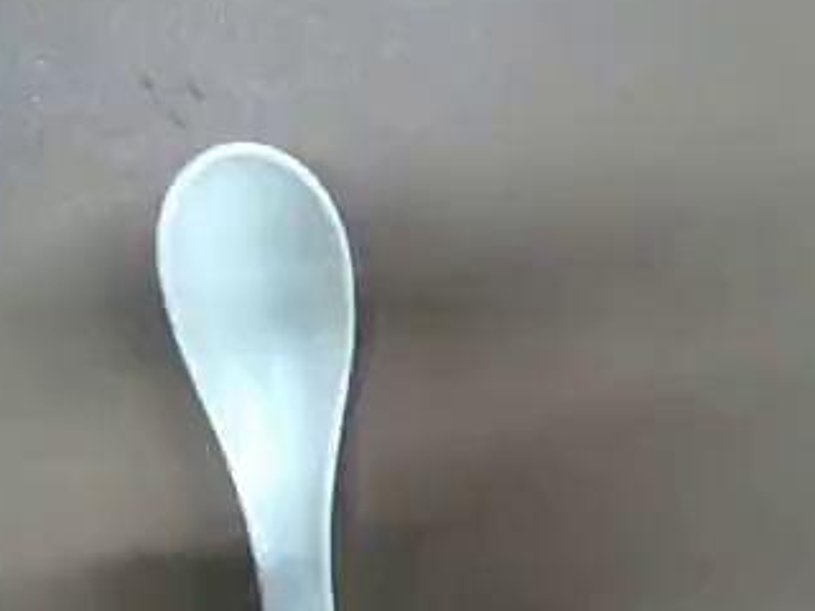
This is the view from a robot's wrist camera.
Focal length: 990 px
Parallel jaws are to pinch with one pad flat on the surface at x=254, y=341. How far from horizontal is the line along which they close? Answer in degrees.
88°.

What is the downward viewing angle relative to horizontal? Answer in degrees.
81°.

